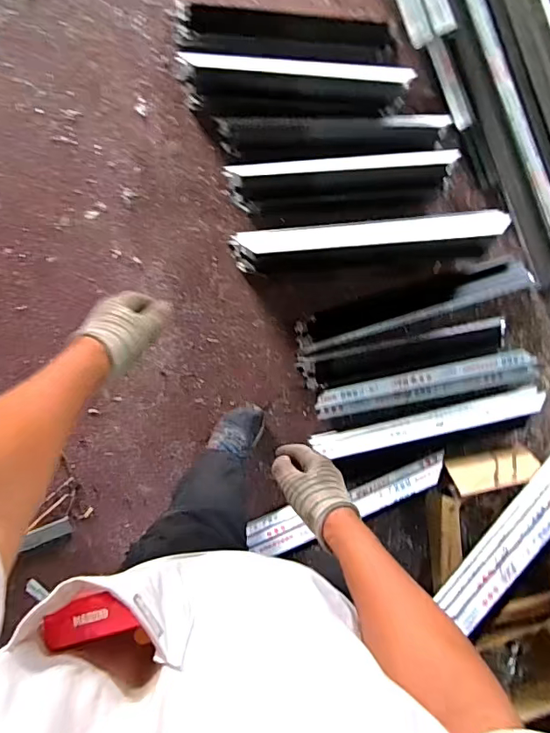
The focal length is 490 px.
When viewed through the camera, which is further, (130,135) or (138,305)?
(130,135)

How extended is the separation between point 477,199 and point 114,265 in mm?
1016

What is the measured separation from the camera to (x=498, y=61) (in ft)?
4.138

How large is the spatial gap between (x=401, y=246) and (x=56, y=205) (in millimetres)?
932

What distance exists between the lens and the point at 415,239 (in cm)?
130.6

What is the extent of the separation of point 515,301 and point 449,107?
0.561 meters

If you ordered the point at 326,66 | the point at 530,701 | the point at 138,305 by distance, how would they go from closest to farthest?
1. the point at 138,305
2. the point at 326,66
3. the point at 530,701

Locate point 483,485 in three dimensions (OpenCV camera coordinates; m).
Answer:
(0.551, 0.314, 1.304)

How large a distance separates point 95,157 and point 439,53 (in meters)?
0.940

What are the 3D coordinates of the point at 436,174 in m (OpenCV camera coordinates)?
(0.403, -0.479, 1.227)

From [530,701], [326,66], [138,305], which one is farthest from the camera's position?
[530,701]

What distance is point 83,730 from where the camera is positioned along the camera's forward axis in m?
0.224

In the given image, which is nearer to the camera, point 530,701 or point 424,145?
point 424,145

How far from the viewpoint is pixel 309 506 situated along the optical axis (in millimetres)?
576

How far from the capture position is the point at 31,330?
1331mm

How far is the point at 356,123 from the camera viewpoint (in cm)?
128.5

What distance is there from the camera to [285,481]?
1.990 ft

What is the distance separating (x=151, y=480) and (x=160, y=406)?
21.6cm

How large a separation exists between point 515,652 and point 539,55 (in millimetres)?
1675

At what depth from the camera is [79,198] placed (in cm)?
131.1

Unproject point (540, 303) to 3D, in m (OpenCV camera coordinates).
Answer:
(0.762, -0.180, 1.412)

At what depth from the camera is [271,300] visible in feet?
4.619
